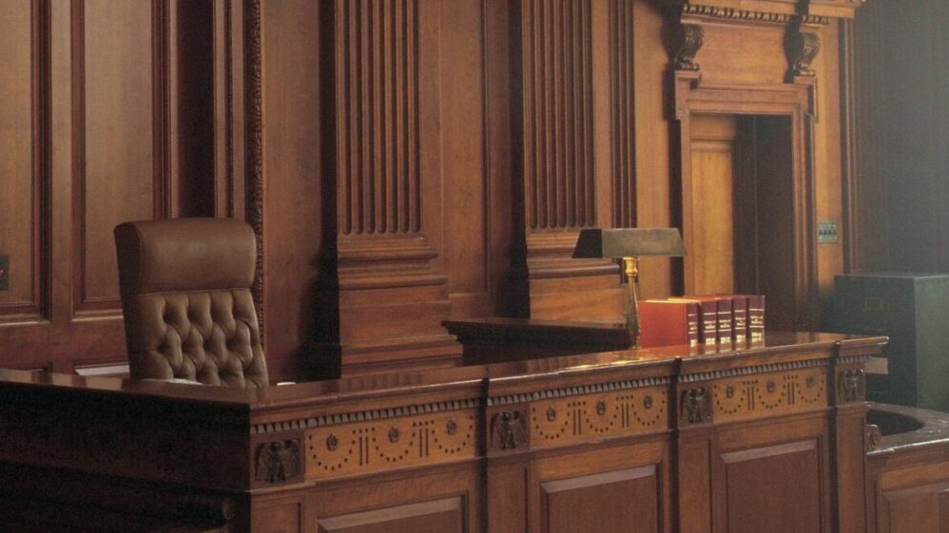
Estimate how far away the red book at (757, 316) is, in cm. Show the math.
Endpoints: (755, 294), (757, 343)
Actual size ≈ 15.6 cm
Size in pixels = √((757 - 755)² + (343 - 294)²) = 49 px
Focal length ≈ 1840 px
Depth = focal length · actual size / size in pixels = 1840 · 15.6 / 49 = 585.8 cm
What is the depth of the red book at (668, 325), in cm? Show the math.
Endpoints: (638, 320), (698, 320)
Actual size ≈ 18.6 cm
Size in pixels = 698 - 638 = 60 px
Depth = focal length · actual size / size in pixels = 1840 · 18.6 / 60 = 570.4 cm
